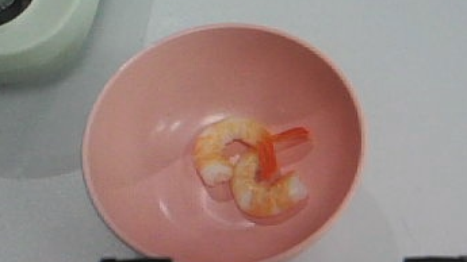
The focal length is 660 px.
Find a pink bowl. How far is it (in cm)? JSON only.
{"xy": [142, 173], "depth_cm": 35.6}
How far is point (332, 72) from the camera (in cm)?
33.7
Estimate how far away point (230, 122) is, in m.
0.375
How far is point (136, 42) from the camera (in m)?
0.419
